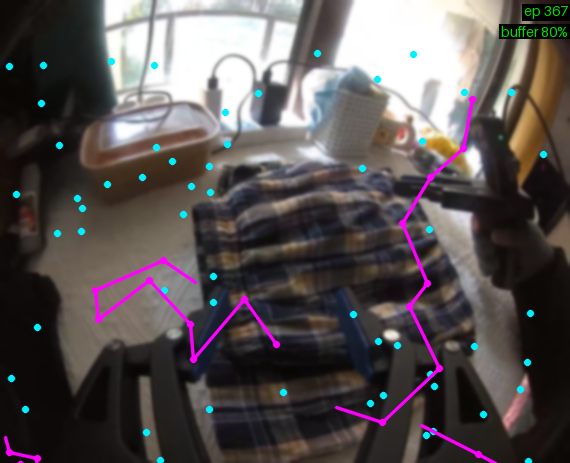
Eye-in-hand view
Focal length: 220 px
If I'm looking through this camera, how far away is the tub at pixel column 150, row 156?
171 mm
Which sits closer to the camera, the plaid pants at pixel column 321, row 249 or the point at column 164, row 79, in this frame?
The plaid pants at pixel column 321, row 249
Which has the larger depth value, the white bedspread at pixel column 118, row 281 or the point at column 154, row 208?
The point at column 154, row 208
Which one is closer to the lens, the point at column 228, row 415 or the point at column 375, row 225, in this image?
The point at column 228, row 415
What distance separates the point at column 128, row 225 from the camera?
177 mm
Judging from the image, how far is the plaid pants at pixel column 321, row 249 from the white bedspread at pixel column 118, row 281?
166 mm
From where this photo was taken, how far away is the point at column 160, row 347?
64 mm
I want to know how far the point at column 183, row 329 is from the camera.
77 mm
